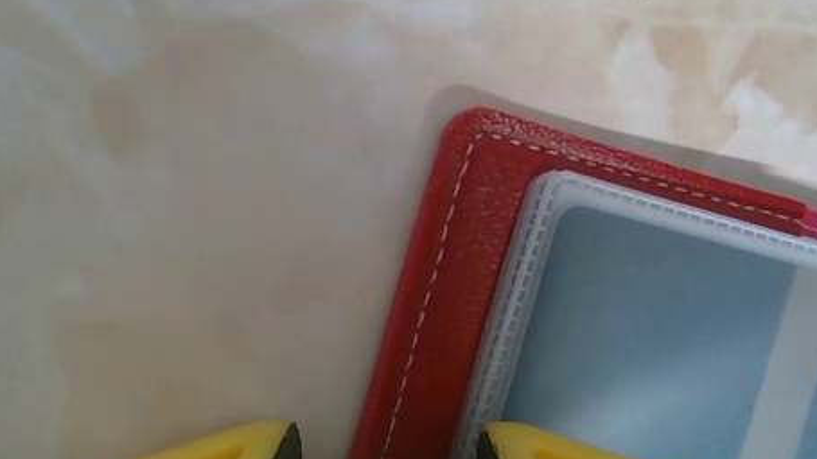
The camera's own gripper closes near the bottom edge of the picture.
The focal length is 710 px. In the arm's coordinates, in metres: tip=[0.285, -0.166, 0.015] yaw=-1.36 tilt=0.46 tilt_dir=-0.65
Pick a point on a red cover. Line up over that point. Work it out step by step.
Red cover: at (440, 300)
Going straight down, the gripper lands at: (384, 447)
Error right in the image: about 0.007 m
Error up in the image: about 0.020 m
Image right, in the arm's axes = (cos(yaw), sin(yaw)) = (cos(-1.36), sin(-1.36)) = (0.209, -0.978)
Image up, in the arm's axes = (-sin(yaw), cos(yaw)) = (0.978, 0.209)
Move = error right * image right + error up * image up = 0.007 * (0.209, -0.978) + 0.020 * (0.978, 0.209) = (0.021, -0.003) m
New position = tip + move = (0.285, -0.166) + (0.021, -0.003) = (0.306, -0.169) m
Length of the move = sqrt(0.021^2 + (-0.003)^2) = 0.021 m
Lined up already (within 0.02 m)? 0.021 >= 0.02, so no
